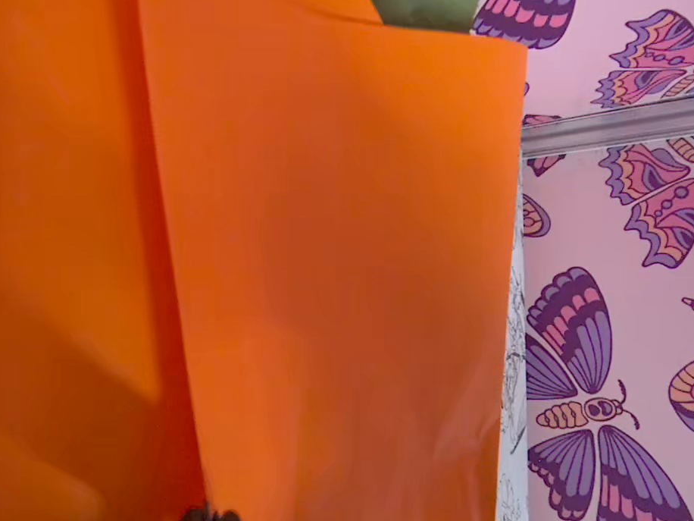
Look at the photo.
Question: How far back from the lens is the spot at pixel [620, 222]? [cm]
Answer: 77.5 cm

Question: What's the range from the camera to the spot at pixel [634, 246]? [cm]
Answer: 76.4 cm

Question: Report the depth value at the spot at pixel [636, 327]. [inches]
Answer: 29.3 in

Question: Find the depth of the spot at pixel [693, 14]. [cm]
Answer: 59.8 cm

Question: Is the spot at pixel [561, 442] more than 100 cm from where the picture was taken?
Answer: No

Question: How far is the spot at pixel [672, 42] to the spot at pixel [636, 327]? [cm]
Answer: 30.8 cm

